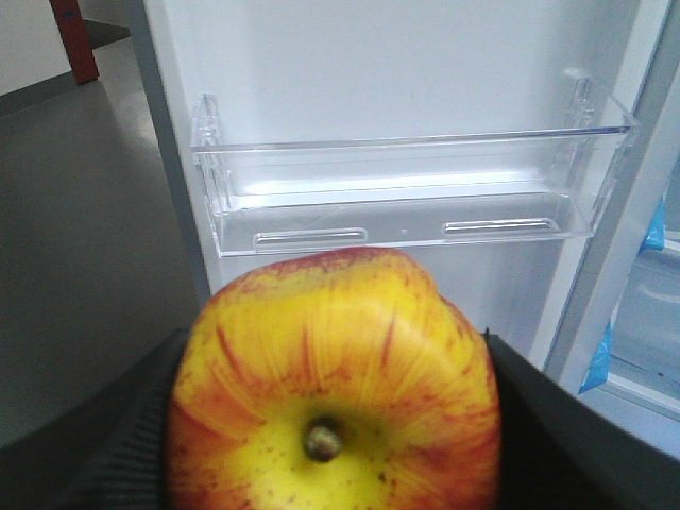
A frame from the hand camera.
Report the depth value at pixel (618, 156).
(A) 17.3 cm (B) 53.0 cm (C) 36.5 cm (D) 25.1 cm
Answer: C
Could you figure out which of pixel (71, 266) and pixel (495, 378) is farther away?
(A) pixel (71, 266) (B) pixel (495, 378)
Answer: A
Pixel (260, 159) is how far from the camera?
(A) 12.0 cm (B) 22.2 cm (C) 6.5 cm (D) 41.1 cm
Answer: D
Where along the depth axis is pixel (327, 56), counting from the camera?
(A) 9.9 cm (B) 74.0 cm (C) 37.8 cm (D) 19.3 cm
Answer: C
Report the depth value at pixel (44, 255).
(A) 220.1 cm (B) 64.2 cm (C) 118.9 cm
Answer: A
